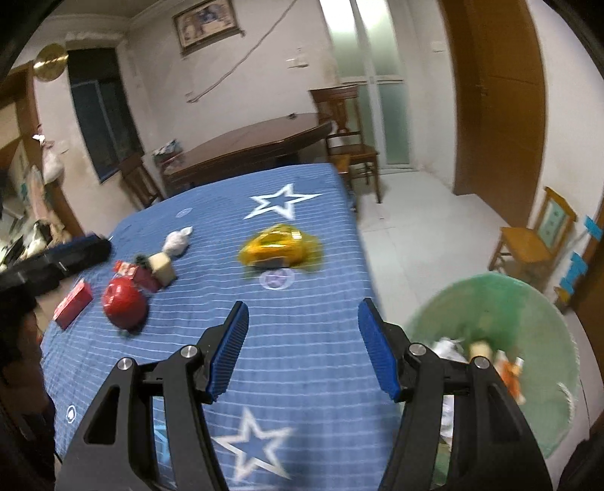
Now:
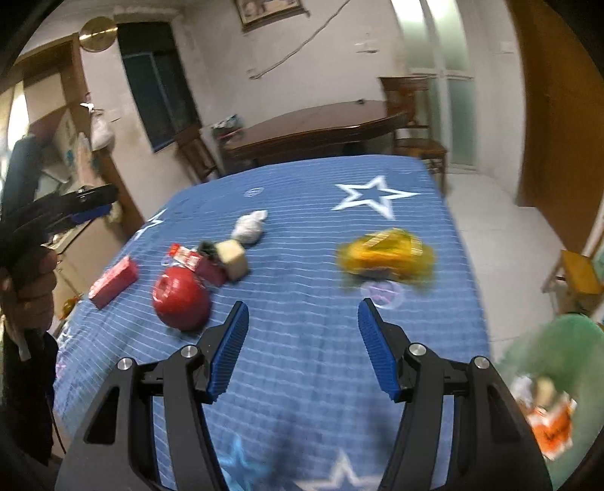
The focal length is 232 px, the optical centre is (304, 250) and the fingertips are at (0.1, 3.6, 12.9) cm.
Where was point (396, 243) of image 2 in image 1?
[283, 236]
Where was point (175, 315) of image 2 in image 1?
[120, 316]
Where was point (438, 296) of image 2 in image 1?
[325, 275]
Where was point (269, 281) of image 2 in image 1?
[191, 282]
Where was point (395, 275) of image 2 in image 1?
[287, 262]
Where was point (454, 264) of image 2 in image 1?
[342, 247]
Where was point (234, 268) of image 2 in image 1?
[163, 275]
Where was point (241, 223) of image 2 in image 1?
[169, 238]
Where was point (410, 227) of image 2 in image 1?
[307, 223]
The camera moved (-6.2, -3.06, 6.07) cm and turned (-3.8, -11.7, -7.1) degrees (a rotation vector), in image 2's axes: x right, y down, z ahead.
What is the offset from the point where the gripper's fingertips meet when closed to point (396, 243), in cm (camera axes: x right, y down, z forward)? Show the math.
Match in image 1: (283, 236)
Lens distortion: too large to triangulate
Depth ≈ 23.5 cm
Right of the camera ≈ 9.9 cm
Down from the camera ≈ -0.7 cm
From the fingertips = (right, down, depth) − fingertips = (9.9, -0.7, 23.5) − (0.1, 3.6, 12.9) = (9.8, -4.3, 10.6) cm
Is that point where the fingertips would close? no
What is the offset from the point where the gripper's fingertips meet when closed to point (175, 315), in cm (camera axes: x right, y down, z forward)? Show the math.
Match in image 1: (120, 316)
Lens distortion: too large to triangulate
Depth ≈ 23.2 cm
Right of the camera ≈ -15.0 cm
Down from the camera ≈ 7.6 cm
From the fingertips = (right, down, depth) − fingertips = (-15.0, 7.6, 23.2) − (0.1, 3.6, 12.9) = (-15.1, 4.0, 10.3) cm
Is that point where the fingertips would close? no
